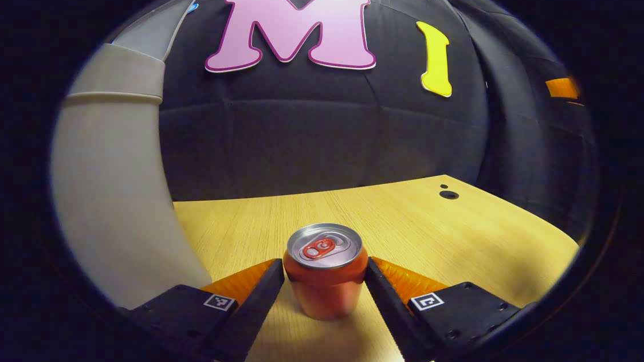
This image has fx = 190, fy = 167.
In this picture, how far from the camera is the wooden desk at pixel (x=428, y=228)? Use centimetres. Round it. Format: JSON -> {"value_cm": 30}
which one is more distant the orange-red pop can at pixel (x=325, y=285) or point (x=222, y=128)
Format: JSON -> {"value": "point (x=222, y=128)"}
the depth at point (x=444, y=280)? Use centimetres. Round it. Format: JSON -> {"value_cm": 17}
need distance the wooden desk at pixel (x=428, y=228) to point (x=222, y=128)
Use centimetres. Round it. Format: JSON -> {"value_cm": 48}
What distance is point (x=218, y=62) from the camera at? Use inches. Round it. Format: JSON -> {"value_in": 10}
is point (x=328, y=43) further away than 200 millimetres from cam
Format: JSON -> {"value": true}
